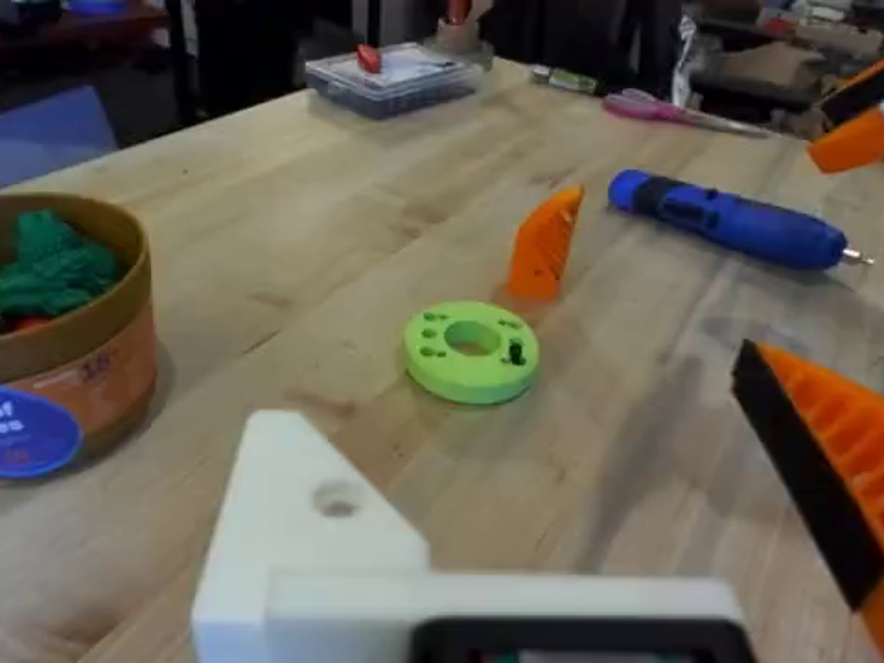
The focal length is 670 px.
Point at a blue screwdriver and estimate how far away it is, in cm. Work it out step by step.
Pixel: (726, 218)
Endpoints: (732, 249), (746, 199)
Size in the image = √((746 - 732)² + (249 - 199)²) = 52 px
Physical size ≈ 4.5 cm
Distance from the camera = focal length × physical size / size in the image = 670 × 4.5 / 52 = 58.0 cm
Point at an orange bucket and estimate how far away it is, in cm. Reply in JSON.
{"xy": [0, 350], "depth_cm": 28.0}
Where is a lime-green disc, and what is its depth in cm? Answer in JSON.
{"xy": [470, 350], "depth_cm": 45.4}
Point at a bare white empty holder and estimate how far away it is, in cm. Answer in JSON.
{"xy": [302, 535], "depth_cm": 10.0}
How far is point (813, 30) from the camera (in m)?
1.751
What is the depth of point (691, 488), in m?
0.378
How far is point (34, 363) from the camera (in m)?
0.293
